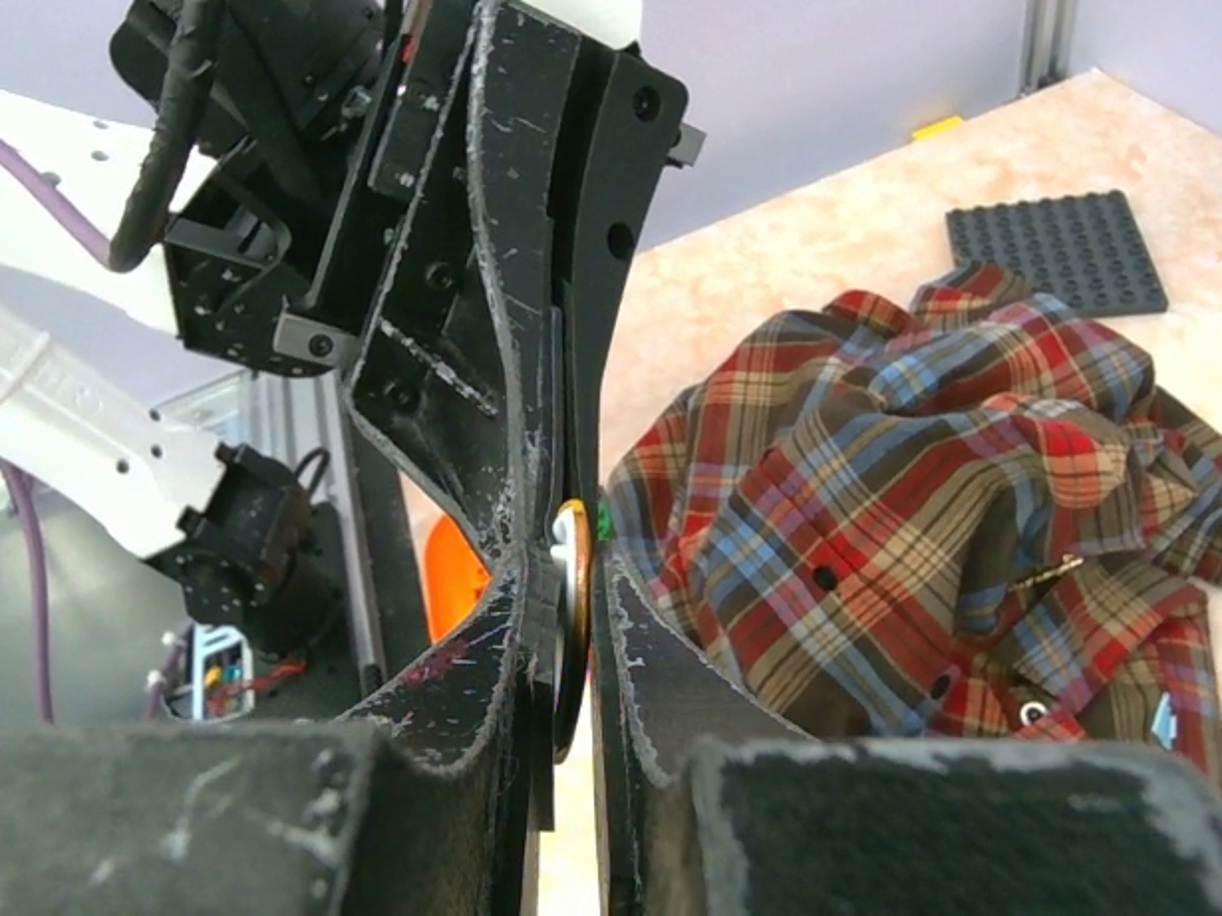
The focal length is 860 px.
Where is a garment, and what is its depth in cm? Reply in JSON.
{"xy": [932, 454], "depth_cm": 35.7}
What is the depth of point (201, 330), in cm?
31.9
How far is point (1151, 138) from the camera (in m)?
0.694
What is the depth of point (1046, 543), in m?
0.360
